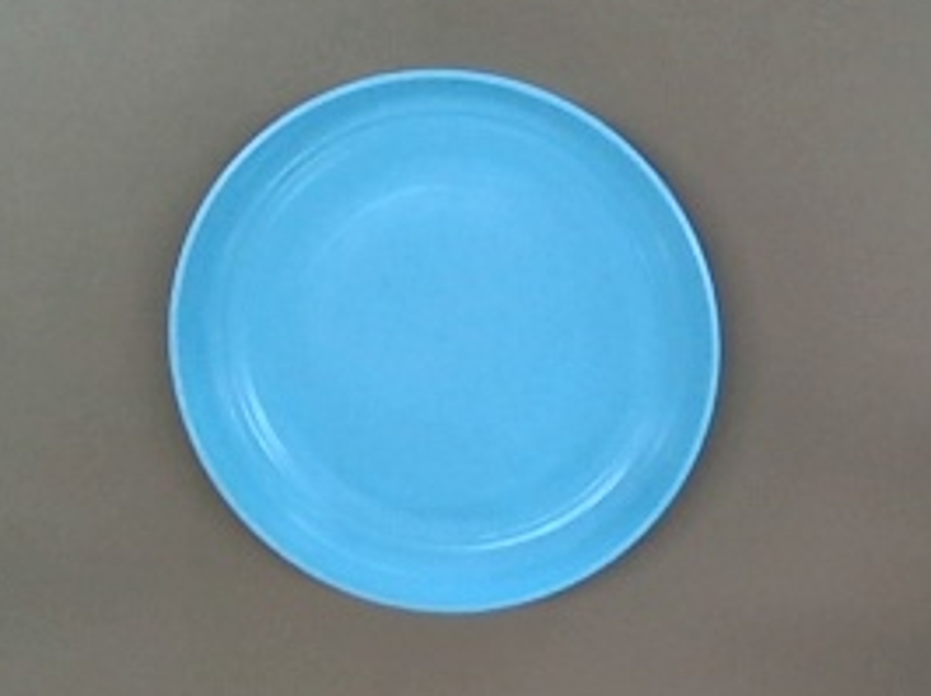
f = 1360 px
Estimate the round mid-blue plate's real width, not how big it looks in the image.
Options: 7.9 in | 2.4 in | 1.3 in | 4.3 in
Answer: 7.9 in
